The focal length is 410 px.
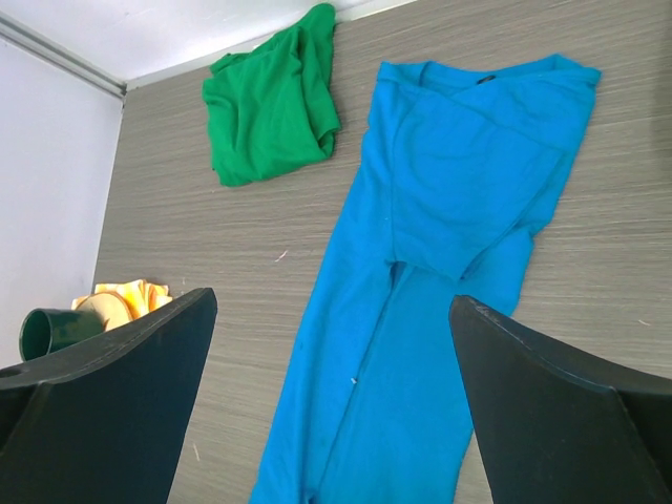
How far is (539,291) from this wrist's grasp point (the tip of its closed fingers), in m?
0.307

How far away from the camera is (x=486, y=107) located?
432 mm

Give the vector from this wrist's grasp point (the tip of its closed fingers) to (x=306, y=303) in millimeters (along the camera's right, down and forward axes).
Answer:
(-36, 47, 363)

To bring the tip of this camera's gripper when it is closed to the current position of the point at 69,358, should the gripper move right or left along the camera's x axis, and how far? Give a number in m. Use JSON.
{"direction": "left", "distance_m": 0.051}

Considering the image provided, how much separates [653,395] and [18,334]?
0.879 meters

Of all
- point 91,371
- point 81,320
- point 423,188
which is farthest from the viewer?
point 81,320

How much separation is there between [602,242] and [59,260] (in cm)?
84.4

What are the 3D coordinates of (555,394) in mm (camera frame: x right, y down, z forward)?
(41, 27, 77)

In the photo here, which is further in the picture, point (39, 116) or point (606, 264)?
point (39, 116)

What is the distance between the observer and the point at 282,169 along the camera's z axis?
547mm

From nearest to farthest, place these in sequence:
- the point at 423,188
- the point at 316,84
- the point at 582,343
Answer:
the point at 582,343, the point at 423,188, the point at 316,84

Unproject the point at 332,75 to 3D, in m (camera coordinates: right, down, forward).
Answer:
(-0.007, -0.239, 0.556)

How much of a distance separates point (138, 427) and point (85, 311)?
2.242 feet

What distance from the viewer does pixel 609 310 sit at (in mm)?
357

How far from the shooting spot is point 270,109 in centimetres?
54.4

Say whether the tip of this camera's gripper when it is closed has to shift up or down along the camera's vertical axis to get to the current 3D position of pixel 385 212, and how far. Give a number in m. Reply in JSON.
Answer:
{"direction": "up", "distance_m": 0.062}

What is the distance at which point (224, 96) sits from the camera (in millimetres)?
589

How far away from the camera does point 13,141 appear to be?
68.9 centimetres

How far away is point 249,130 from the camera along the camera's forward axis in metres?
0.558

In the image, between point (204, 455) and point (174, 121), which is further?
point (174, 121)

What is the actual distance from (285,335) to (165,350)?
0.421 m

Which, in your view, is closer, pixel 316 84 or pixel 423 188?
pixel 423 188

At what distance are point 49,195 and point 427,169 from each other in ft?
2.238

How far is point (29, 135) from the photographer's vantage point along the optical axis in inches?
27.99

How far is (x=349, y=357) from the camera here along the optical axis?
0.465 metres

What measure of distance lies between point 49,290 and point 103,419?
0.813 meters

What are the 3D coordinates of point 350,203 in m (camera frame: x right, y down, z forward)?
(0.015, -0.058, 0.494)
